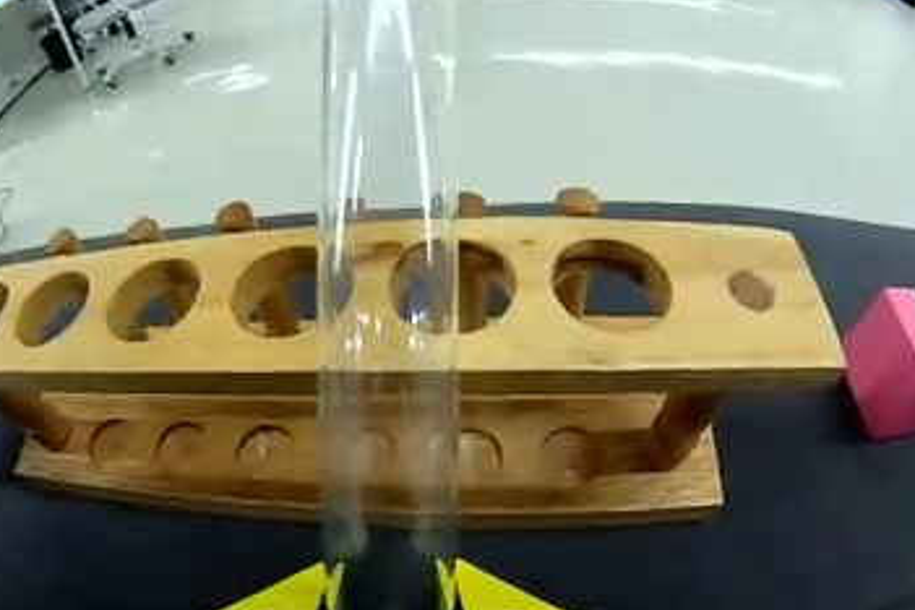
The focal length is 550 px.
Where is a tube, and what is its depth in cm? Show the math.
Position in the image: (384, 332)
Endpoints: (319, 406), (457, 406)
Apparent span = 457 - 319 = 138 px
Real span ~ 2.1 cm
Distance from the camera = focal length * real span / apparent span = 550 * 2.1 / 138 = 8.4 cm
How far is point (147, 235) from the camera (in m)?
0.131
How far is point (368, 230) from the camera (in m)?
0.081
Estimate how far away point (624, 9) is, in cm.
223.0
